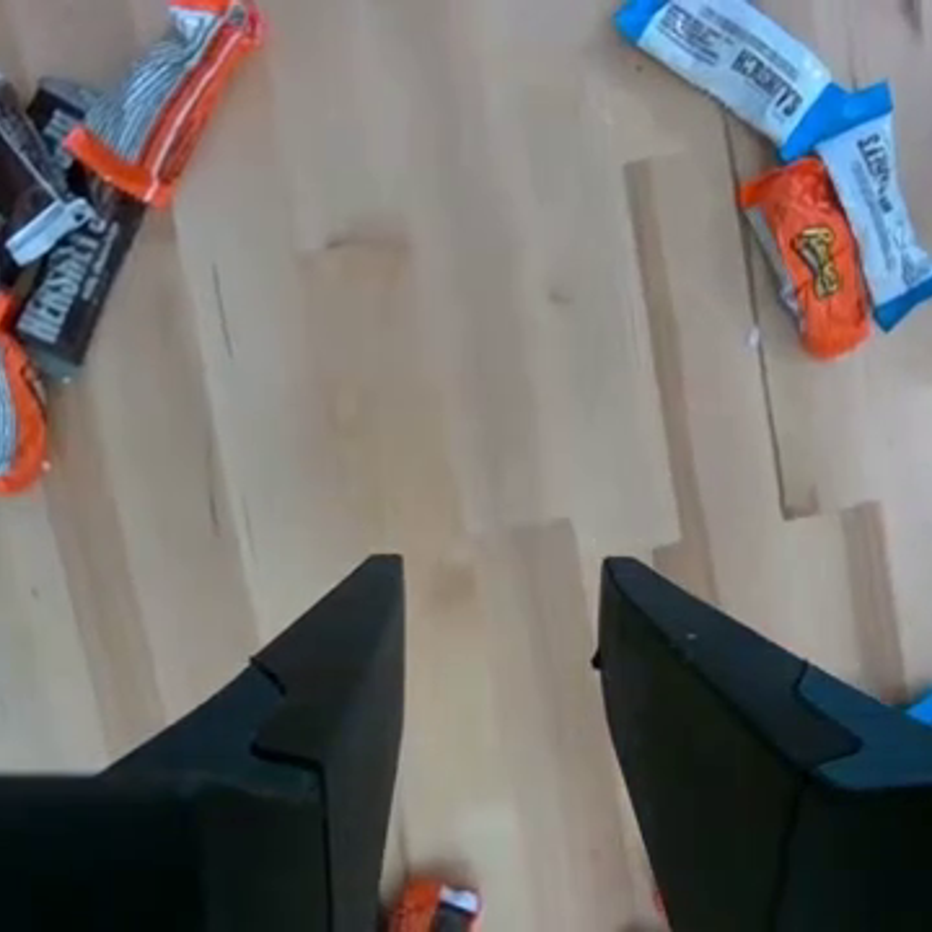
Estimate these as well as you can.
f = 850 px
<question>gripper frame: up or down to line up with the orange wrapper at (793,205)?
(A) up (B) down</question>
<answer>(A) up</answer>
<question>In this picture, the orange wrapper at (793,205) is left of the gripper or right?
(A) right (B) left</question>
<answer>(A) right</answer>
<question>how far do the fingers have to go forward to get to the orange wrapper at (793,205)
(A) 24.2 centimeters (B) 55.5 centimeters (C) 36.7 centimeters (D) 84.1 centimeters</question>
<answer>(A) 24.2 centimeters</answer>
